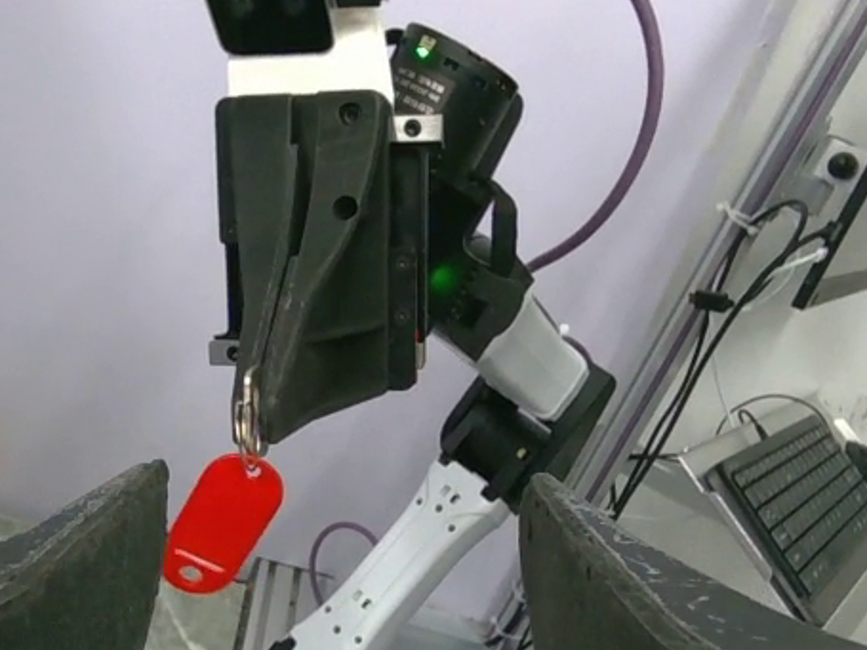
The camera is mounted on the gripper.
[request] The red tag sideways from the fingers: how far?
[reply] Should be 3.1cm left.
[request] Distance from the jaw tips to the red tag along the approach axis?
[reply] 3.0cm forward.
